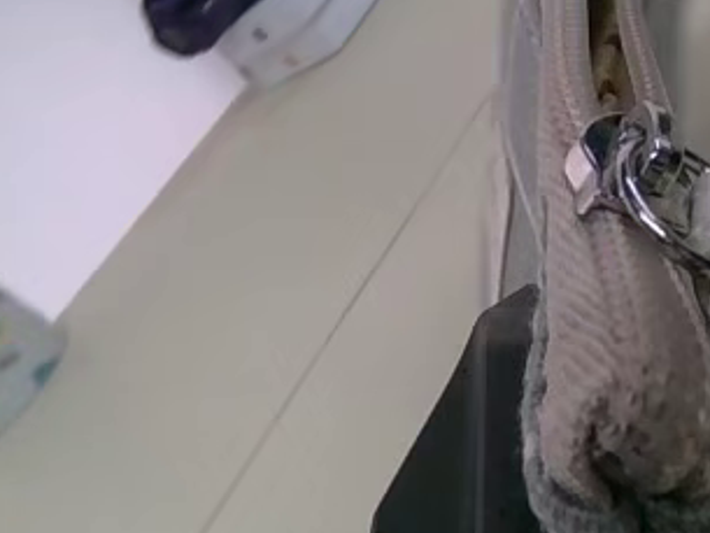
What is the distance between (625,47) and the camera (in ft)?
0.298

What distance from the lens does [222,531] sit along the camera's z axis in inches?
11.45

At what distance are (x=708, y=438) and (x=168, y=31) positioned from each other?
56.6cm

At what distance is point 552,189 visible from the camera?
76mm

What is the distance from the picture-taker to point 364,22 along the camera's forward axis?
1.955ft

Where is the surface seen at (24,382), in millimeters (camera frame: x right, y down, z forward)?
(-183, 65, 551)

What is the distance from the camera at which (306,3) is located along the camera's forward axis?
1.898ft

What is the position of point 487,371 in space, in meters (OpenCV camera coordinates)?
(0.010, 0.008, 0.073)

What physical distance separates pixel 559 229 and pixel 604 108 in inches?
0.69

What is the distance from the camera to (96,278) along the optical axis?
2.116 feet

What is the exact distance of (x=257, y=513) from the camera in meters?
0.282

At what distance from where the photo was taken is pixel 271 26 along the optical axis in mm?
591

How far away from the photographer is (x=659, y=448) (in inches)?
2.29

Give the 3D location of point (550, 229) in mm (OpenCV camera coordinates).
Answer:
(16, -3, 73)
